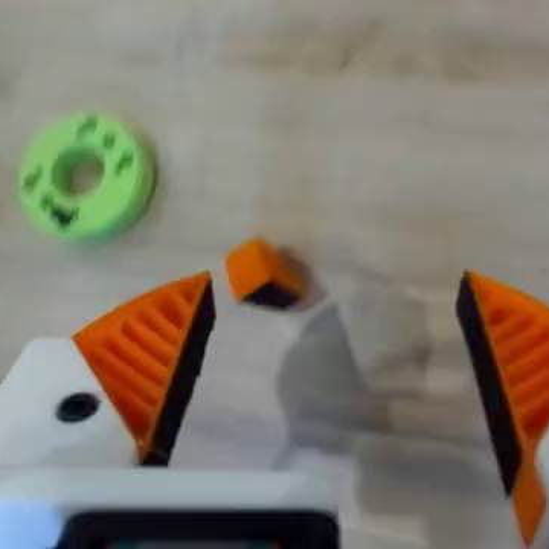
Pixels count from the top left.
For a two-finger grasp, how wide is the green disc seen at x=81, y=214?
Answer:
9.1 cm
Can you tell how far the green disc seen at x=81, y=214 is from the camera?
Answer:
35.7 cm
